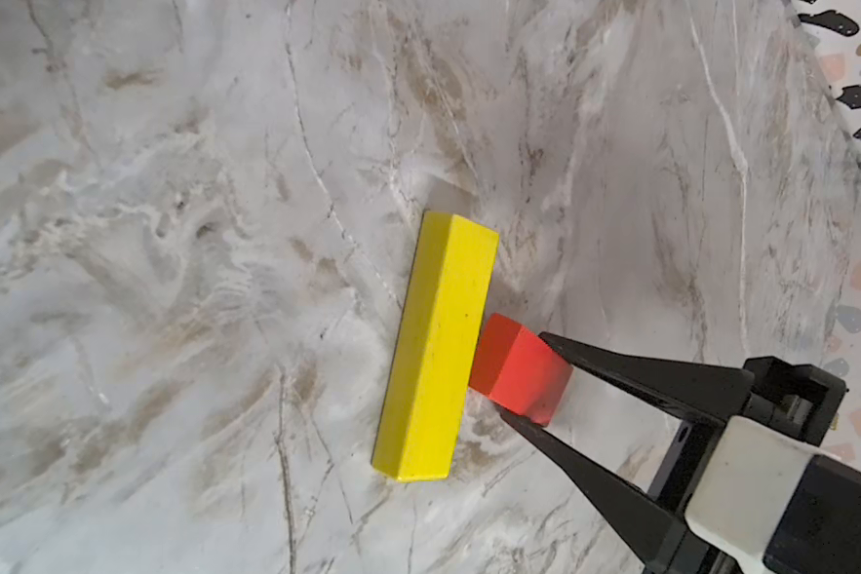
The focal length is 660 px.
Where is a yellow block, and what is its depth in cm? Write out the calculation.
Pixel: (454, 260)
Endpoints: (408, 481), (462, 219)
Size in the image = sqrt((462 - 408)^2 + (481 - 219)^2) = 268 px
True size ≈ 8.9 cm
Distance = focal length * true size / size in the image = 660 * 8.9 / 268 = 21.9 cm
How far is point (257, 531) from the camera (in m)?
0.206
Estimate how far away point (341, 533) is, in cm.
23.3
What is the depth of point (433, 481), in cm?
26.7
